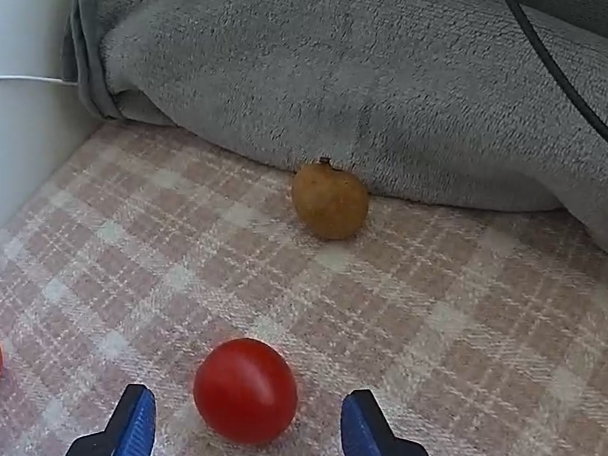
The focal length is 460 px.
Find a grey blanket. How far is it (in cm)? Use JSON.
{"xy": [408, 80], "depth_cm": 14.7}
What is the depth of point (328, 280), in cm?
16.7
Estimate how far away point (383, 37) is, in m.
0.15
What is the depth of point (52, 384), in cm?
18.0
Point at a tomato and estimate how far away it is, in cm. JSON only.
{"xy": [245, 391], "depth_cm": 13.1}
